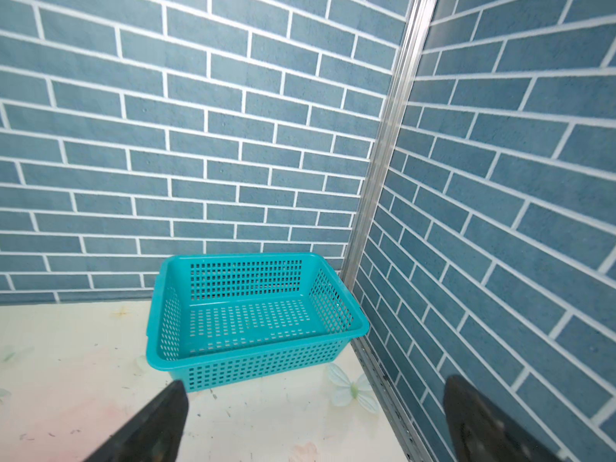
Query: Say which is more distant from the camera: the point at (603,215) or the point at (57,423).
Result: the point at (57,423)
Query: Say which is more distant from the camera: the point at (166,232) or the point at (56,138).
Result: the point at (166,232)
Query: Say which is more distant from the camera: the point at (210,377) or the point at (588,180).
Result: the point at (210,377)
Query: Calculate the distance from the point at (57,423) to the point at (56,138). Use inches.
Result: 15.7 in
